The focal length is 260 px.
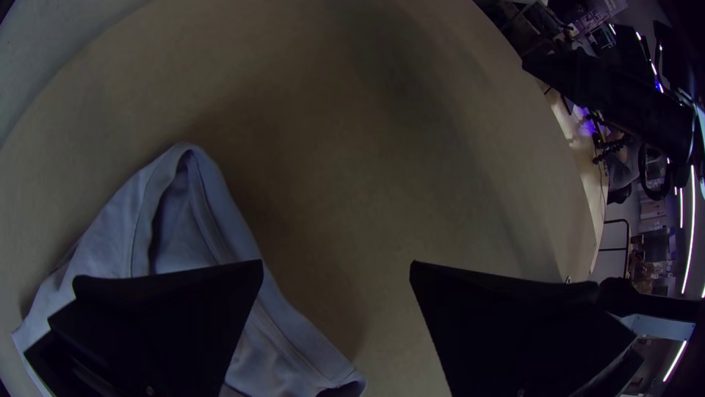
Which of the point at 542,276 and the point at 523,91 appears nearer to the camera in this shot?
the point at 542,276

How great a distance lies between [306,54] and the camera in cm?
21.1

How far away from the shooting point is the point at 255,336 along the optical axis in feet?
0.530

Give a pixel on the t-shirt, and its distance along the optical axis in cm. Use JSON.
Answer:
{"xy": [176, 227], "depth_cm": 15.1}

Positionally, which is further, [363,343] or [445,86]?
[445,86]

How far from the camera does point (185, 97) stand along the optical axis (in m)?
0.175

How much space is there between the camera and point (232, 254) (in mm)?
160

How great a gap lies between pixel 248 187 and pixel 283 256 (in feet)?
0.184

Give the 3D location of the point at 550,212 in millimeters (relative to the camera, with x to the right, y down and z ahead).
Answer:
(324, 16, 283)

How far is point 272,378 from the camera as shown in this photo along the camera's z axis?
157 millimetres

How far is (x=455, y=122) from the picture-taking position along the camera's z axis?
247 mm

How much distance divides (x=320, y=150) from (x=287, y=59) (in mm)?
96

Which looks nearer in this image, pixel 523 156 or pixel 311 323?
pixel 311 323

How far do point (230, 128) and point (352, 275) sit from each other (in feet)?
0.489

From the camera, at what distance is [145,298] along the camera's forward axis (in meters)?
0.040

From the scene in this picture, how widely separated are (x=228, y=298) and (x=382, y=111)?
202 mm

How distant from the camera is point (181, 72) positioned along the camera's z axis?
177 millimetres

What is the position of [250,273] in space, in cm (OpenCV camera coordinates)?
(-3.4, 2.9, 9.5)
